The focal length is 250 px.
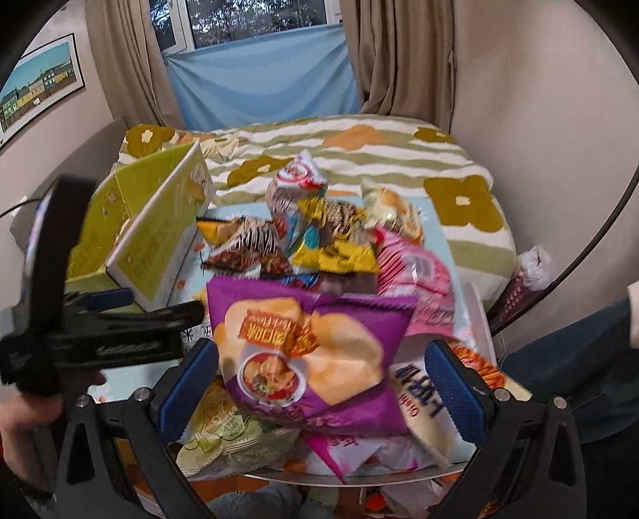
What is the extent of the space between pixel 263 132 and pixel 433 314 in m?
1.17

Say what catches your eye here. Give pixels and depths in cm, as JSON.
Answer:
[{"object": "purple chip bag", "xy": [307, 347], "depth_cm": 12.0}, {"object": "striped blanket", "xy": [399, 159], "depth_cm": 81.1}, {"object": "pink striped packet", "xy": [415, 274], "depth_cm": 20.3}, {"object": "white packet", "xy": [423, 404], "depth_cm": 14.9}]

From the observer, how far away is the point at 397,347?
0.356 feet

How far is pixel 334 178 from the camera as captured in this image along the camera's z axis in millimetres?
776

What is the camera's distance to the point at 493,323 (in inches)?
30.99

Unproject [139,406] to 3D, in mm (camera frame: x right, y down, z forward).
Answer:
(-60, 44, 55)

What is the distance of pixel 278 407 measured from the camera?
104 mm

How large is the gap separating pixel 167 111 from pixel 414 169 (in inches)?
59.34

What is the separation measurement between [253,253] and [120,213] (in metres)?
0.42

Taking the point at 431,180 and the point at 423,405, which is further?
the point at 431,180

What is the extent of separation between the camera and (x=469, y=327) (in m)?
0.23

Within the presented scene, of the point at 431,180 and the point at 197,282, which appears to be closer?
the point at 197,282

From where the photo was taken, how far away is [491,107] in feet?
2.25

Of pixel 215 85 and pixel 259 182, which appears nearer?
pixel 259 182

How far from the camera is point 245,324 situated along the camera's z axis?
0.425 ft

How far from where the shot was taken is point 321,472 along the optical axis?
0.553ft

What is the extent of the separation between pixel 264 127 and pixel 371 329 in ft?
4.17

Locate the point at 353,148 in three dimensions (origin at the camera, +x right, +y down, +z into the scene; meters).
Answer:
(0.132, -0.486, 0.869)
